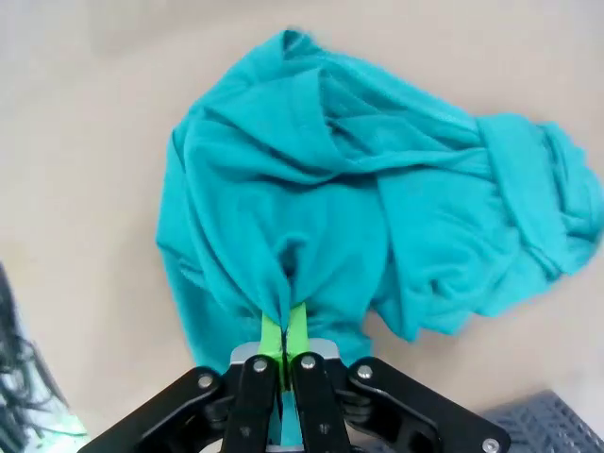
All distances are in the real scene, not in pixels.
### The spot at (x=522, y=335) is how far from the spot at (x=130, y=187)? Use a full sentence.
Taking depth into account, the spot at (x=130, y=187) and the spot at (x=522, y=335) are 11.2 inches apart.

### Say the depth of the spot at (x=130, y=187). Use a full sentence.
Along the camera's viewing axis, the spot at (x=130, y=187) is 7.8 inches out.

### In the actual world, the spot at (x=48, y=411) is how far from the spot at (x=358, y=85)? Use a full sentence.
From the spot at (x=48, y=411) to the spot at (x=358, y=85) it is 27.5 inches.

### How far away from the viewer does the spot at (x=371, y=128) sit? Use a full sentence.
Along the camera's viewing axis, the spot at (x=371, y=128) is 6.3 inches out.

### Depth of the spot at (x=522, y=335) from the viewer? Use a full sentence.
From the look of it, the spot at (x=522, y=335) is 8.0 inches from the camera.

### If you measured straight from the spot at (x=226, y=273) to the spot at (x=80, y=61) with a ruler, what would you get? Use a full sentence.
The spot at (x=226, y=273) and the spot at (x=80, y=61) sit about 7.3 inches from each other.

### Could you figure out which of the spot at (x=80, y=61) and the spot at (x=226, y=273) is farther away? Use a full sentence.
In terms of distance to the camera, between the spot at (x=80, y=61) and the spot at (x=226, y=273) the larger belongs to the spot at (x=80, y=61).

